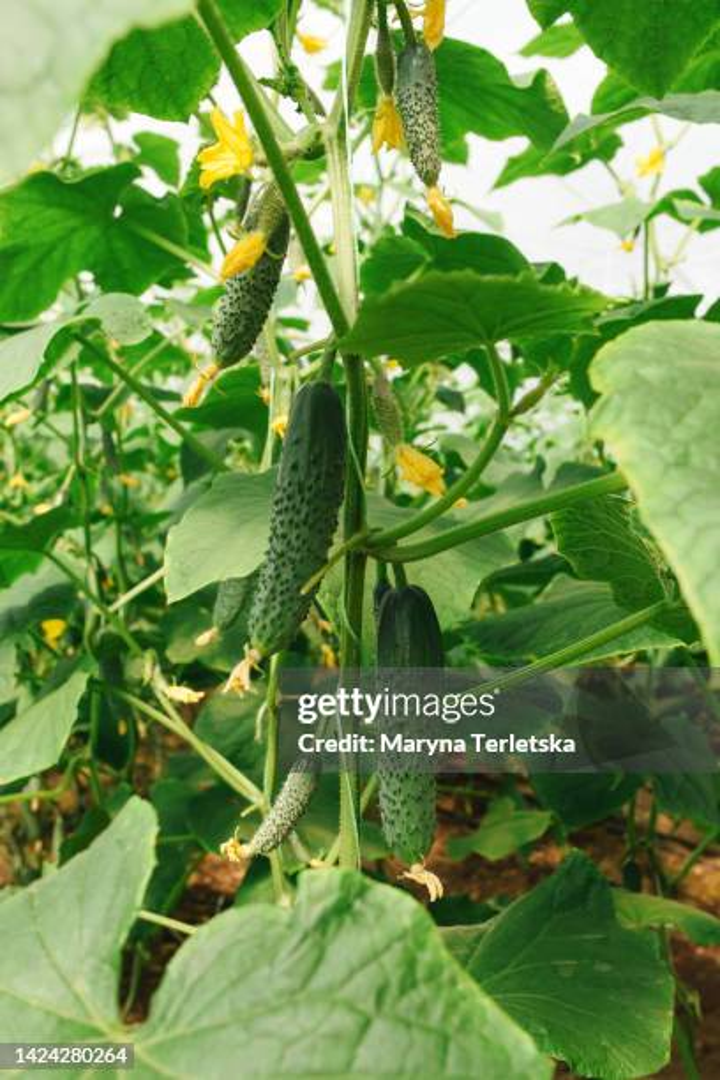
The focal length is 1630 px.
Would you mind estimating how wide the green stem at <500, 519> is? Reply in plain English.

Close to 0.7 cm.

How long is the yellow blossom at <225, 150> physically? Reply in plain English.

My estimate is 3.8 cm.

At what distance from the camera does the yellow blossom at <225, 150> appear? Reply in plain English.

Depth: 73.6 cm.

